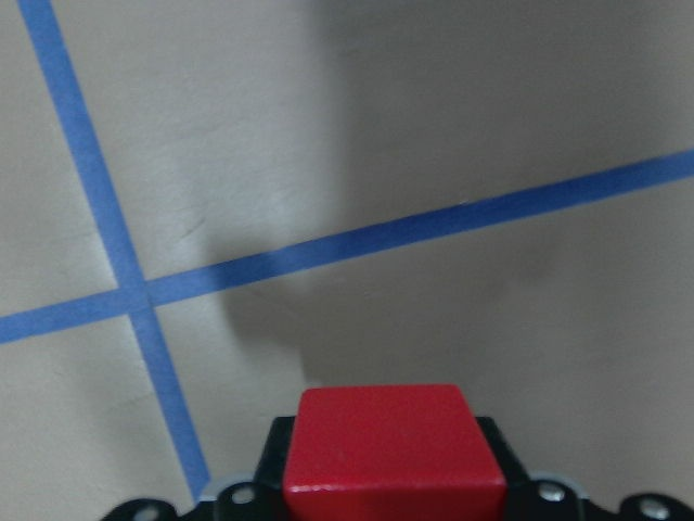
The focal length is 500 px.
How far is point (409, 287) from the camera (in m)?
0.19
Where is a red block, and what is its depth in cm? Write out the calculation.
Pixel: (382, 453)
Endpoints: (290, 453), (491, 453)
Size in the image = 491 − 290 = 201 px
Physical size ≈ 4.5 cm
Depth = focal length × physical size / size in the image = 500 × 4.5 / 201 = 11.2 cm
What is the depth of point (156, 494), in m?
0.20
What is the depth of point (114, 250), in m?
0.18
